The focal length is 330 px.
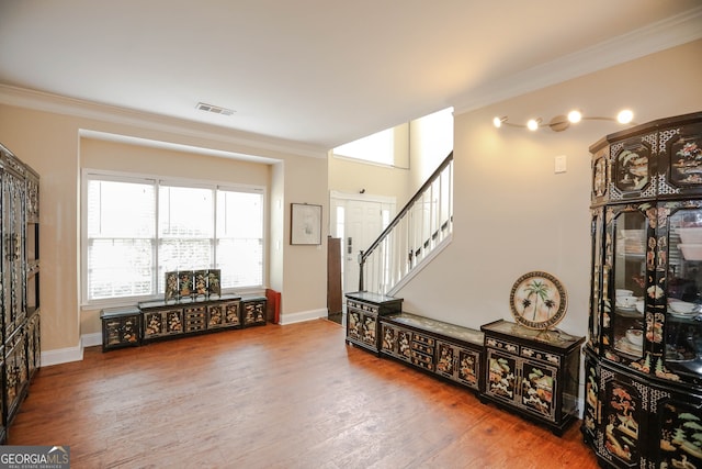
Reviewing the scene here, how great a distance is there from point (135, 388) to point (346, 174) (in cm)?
470

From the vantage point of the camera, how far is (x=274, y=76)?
3004 millimetres

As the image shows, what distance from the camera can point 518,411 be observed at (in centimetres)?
262

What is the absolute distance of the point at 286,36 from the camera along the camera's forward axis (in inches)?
94.7

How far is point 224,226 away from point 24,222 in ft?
8.17

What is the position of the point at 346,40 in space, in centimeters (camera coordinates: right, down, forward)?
(-4, -141, 243)

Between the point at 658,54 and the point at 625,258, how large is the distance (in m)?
1.47

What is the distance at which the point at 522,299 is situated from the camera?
288cm

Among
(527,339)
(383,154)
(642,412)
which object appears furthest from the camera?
(383,154)

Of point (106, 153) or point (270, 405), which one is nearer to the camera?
point (270, 405)

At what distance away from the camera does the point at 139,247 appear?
450 cm

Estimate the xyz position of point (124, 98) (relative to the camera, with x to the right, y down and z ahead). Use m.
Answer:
(-2.35, -1.41, 3.48)

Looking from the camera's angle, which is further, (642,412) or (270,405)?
(270,405)

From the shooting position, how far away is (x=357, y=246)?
21.9 feet

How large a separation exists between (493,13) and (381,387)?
306 cm

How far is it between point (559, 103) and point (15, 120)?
5076 millimetres

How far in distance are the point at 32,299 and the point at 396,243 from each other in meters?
3.92

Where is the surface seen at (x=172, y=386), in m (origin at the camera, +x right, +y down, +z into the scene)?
(-1.67, 1.41, 3.12)

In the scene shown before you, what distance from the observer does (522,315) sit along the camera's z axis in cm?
286

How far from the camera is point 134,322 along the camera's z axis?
4098 mm

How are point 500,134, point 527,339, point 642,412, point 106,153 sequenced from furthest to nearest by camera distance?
point 106,153, point 500,134, point 527,339, point 642,412

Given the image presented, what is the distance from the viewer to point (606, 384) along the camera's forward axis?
2082 millimetres

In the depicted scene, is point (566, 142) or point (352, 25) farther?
point (566, 142)
